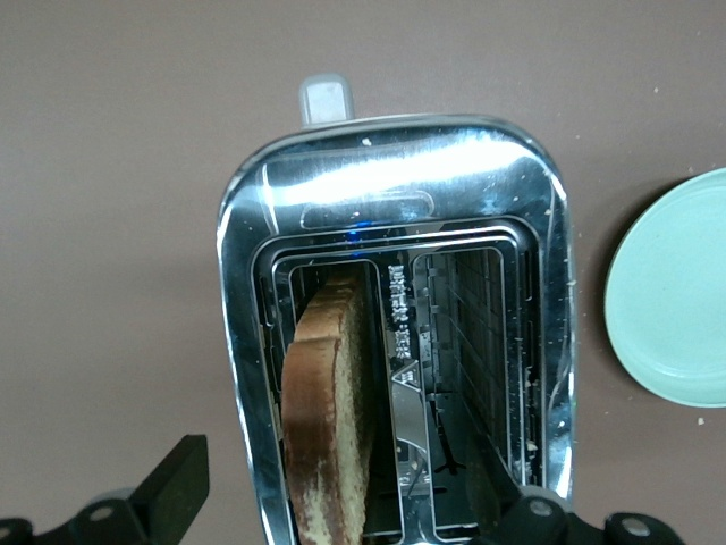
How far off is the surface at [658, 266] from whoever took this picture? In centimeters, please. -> Approximately 36.0 centimeters
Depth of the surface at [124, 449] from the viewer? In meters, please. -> Approximately 0.399 meters
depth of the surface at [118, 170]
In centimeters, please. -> Approximately 35.2 centimeters
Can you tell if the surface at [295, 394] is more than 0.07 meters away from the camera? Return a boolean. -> True
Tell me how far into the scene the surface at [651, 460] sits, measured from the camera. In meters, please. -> Approximately 0.405 meters
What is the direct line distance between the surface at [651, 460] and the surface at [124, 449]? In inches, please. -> Approximately 19.2 inches
